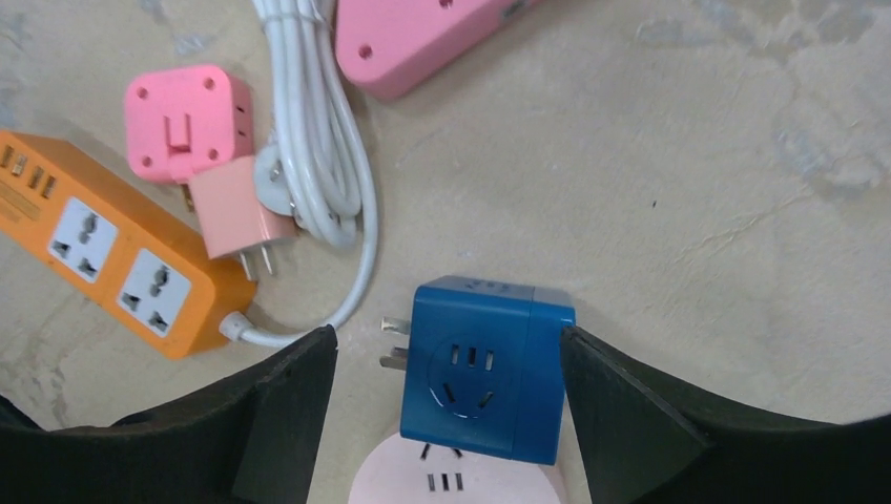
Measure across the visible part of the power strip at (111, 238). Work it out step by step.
Actual size ~ 5.7 cm
Edges: (77, 286), (144, 195)
Size in the image = sqrt((144 - 77)**2 + (286 - 195)**2) = 113 px
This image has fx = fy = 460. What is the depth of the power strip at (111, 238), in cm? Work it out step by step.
Distance = focal length * actual size / size in the image = 460 * 5.7 / 113 = 23.2 cm
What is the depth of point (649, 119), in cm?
20.6
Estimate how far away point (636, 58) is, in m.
0.206
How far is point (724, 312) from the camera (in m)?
0.202
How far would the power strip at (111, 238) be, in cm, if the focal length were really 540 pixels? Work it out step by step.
Distance = focal length * actual size / size in the image = 540 * 5.7 / 113 = 27.2 cm
